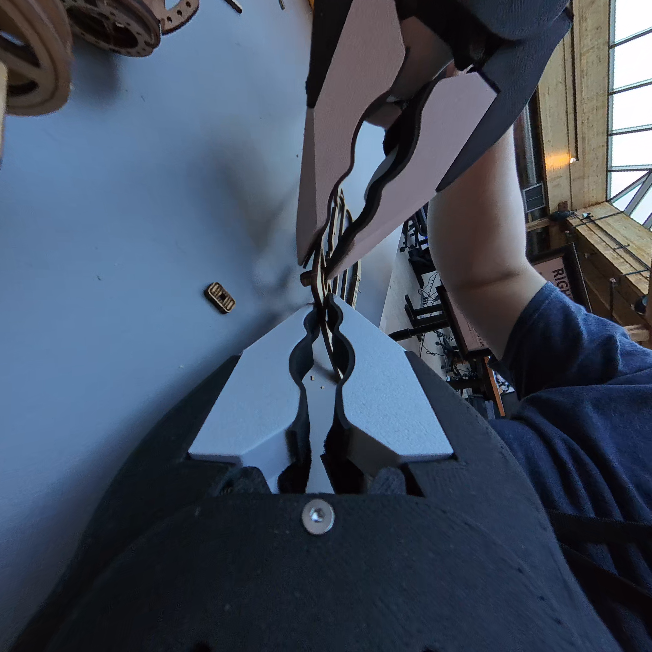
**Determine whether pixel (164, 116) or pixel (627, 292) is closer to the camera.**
Looks like pixel (164, 116).

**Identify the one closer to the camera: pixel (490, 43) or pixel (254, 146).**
Pretty sure it's pixel (490, 43).

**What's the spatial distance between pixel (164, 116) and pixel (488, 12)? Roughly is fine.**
Just about 0.13m.

